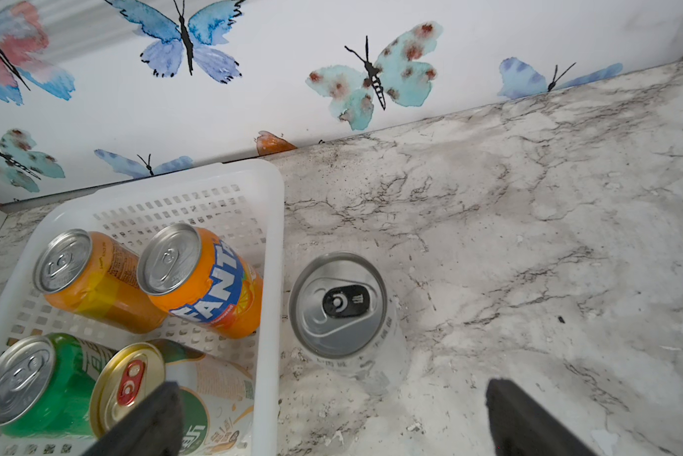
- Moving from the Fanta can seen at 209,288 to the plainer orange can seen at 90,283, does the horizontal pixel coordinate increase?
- no
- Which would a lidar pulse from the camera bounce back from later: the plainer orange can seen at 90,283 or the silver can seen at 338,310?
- the plainer orange can
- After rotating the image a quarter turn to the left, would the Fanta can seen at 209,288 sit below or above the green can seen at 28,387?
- above
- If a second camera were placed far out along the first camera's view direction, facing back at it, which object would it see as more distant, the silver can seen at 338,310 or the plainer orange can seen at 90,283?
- the silver can
